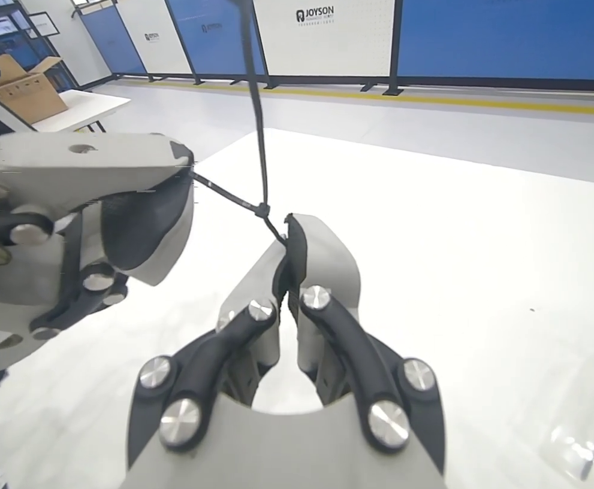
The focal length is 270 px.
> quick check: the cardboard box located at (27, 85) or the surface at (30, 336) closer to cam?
surface at (30, 336)
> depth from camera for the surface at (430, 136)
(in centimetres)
141.0
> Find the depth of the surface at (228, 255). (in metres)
0.341
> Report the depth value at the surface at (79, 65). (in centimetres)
348.1
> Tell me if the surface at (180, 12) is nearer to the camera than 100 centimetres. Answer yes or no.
No.
